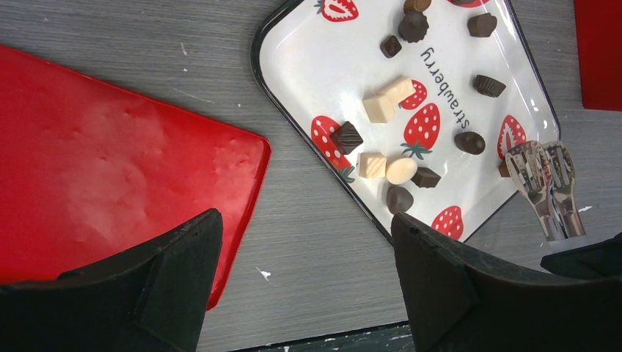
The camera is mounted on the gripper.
Where does the white strawberry-print tray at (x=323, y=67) sit laterally compared with the fingertips? Right: 0.015 m
What's the fingertip-to-target distance if the target is the chocolate at (x=346, y=138)? 0.191 m
In gripper-forward terms, how far away is the white strawberry-print tray from the tips? 0.202 m
